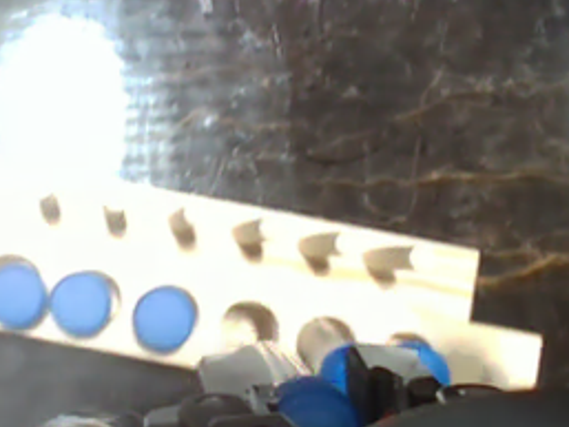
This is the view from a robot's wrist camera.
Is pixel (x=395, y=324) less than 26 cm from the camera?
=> no
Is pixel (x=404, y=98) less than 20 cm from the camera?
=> no
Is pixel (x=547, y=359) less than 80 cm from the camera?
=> yes
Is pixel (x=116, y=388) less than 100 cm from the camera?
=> yes
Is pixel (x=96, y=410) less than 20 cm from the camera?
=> no
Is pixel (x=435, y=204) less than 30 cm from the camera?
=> no
